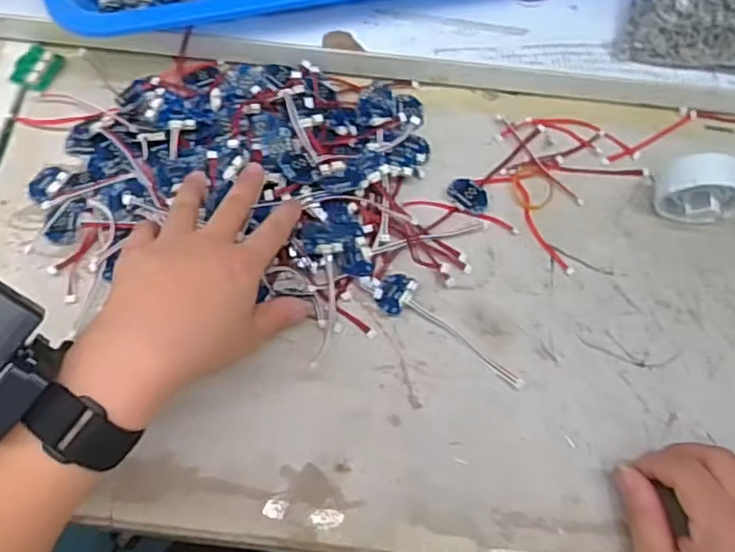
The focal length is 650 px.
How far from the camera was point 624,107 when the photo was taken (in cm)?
50.7

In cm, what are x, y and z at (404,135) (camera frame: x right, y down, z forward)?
(2.4, -9.9, 44.6)

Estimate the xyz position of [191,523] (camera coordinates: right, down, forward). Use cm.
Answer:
(-9.8, 13.5, 35.7)

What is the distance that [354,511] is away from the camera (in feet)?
1.21

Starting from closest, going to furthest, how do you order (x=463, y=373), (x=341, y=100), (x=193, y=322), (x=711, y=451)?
(x=193, y=322), (x=711, y=451), (x=463, y=373), (x=341, y=100)

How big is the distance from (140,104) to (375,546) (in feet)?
1.08

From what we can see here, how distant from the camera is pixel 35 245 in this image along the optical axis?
0.41m

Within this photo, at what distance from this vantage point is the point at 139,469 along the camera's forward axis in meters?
0.36

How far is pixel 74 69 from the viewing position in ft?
1.53

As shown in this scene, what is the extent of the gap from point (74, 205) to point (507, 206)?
29.9 cm

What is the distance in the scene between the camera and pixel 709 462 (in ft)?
1.17

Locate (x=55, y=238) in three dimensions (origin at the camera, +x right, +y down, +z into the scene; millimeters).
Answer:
(-208, -25, 413)

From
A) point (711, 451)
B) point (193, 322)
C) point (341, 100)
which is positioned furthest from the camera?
point (341, 100)

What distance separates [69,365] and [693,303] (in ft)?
1.25

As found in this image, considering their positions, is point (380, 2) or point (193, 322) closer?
point (193, 322)

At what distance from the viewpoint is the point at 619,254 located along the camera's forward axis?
45.8 centimetres

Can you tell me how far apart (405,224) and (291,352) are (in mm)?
116

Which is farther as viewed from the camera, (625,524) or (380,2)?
(380,2)

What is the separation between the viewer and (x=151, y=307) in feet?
1.01

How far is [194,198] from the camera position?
1.252 ft

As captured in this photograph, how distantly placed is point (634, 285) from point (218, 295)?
0.28 meters

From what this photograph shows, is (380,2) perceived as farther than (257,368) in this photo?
Yes

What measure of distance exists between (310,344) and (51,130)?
0.812 ft
